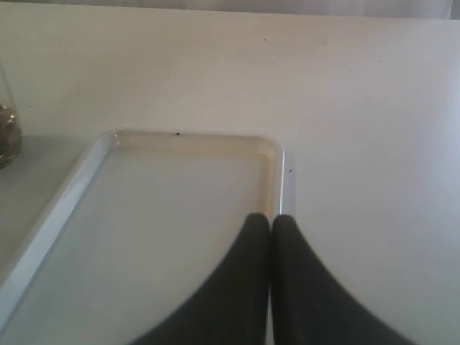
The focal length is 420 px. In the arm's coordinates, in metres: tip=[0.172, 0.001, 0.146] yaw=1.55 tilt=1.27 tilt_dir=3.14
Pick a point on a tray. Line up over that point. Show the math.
Tray: pixel (96, 172)
Spot straight below the gripper: below the image
Error right in the image ≈ -0.160 m
Error up in the image ≈ 0.218 m
Image right, in the arm's axes = (cos(yaw), sin(yaw)) = (cos(1.55), sin(1.55)) = (0.021, 1.000)
Image up, in the arm's axes = (-sin(yaw), cos(yaw)) = (-1.000, 0.021)
Move = error right · image right + error up · image up = -0.160 · (0.021, 1.000) + 0.218 · (-1.000, 0.021) = (-0.221, -0.155) m
Target = tip + move = (0.172, 0.001) + (-0.221, -0.155) = (-0.049, -0.154) m
Length of the move = √((-0.221)² + (-0.155)²) = 0.270 m
Lined up before moving (within 0.02 m)? 0.270 ≥ 0.02, so no
